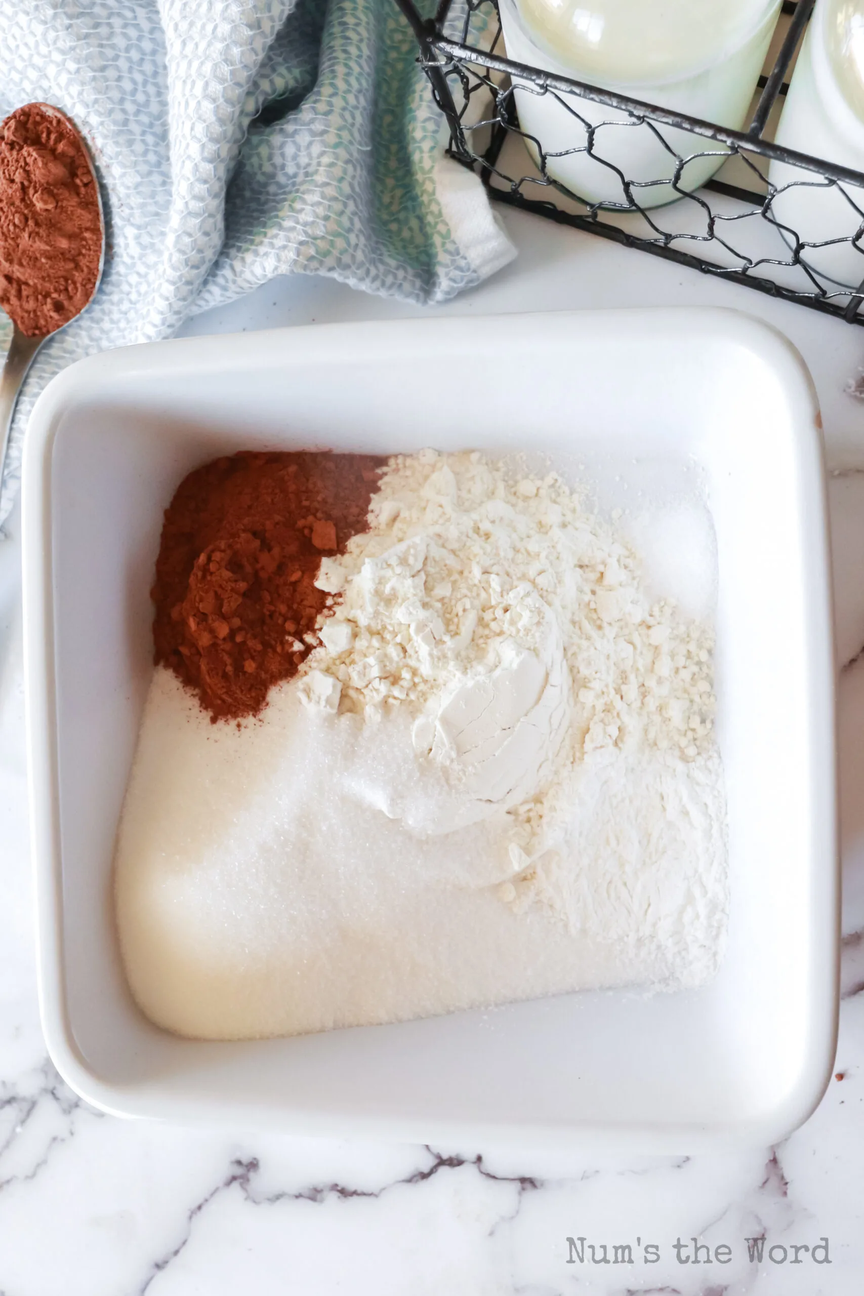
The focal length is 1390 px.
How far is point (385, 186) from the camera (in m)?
0.453
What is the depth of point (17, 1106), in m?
0.474
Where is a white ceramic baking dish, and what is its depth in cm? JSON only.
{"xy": [762, 718], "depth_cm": 39.9}
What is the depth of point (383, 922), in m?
0.410
